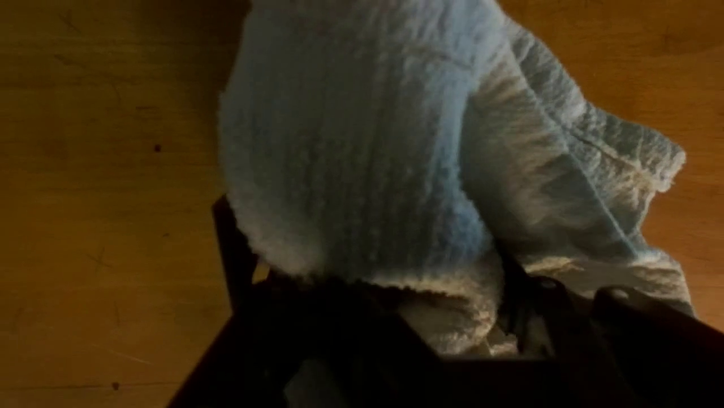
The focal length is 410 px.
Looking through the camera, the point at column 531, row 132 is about 133 mm away.
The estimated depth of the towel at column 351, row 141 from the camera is 117 mm.
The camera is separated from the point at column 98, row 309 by 277 mm.
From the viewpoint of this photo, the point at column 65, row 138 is 245 mm away.
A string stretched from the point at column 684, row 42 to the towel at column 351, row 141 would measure 269 mm.
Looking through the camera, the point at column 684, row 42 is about 265 mm away.
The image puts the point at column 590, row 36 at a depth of 259 mm.
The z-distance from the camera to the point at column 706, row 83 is 273 mm.
